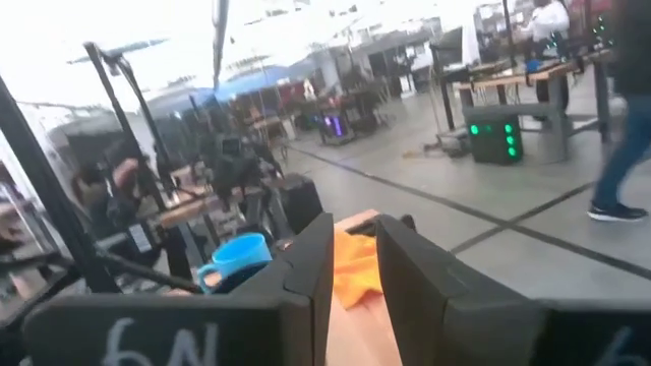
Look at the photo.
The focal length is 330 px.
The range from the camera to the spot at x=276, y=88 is 5.02 m.
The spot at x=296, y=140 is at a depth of 5.30 m.
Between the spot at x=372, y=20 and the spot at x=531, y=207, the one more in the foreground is the spot at x=531, y=207.
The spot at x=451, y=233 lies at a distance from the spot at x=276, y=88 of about 3.54 m.
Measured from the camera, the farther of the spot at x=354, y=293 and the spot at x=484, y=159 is the spot at x=484, y=159.
